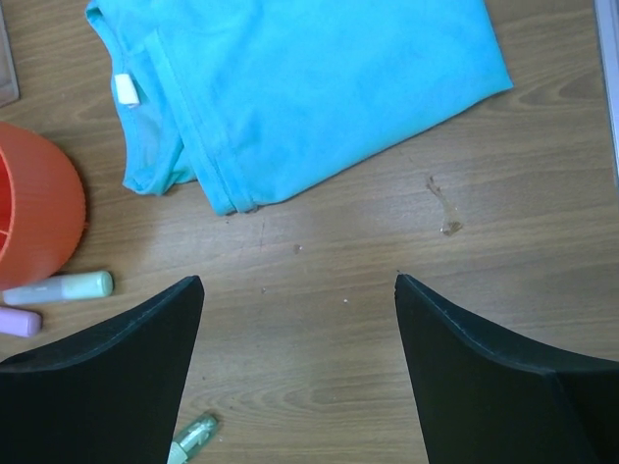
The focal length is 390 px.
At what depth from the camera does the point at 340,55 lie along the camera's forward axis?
11.72 inches

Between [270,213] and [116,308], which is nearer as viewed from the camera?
[270,213]

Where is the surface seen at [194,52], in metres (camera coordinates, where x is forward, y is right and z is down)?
(0.318, -0.095, -0.149)

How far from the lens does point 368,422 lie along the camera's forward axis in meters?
0.313

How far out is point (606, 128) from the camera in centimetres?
27.9

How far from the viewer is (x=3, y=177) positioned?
1.138 ft

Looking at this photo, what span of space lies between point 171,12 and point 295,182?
174 millimetres

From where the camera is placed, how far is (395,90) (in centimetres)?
28.9

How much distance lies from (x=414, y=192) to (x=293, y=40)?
0.155m

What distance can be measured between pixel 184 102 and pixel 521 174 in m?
0.275

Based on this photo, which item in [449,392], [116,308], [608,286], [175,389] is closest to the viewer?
[449,392]

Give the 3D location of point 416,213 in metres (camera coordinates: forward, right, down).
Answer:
(0.306, 0.085, -0.015)

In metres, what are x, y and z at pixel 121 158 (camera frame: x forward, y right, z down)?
(0.361, -0.177, -0.069)

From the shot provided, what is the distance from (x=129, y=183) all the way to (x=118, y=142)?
5.0 cm

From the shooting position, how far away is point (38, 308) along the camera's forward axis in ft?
1.245

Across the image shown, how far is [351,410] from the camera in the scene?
31.6 centimetres

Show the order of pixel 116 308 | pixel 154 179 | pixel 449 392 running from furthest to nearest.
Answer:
pixel 116 308 > pixel 154 179 > pixel 449 392

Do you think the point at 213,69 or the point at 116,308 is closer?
the point at 213,69

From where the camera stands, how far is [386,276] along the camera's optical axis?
311mm

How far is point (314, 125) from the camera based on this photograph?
1.001ft

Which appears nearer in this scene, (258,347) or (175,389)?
(175,389)

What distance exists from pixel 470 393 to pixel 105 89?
0.402 meters

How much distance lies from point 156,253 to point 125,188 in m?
0.069
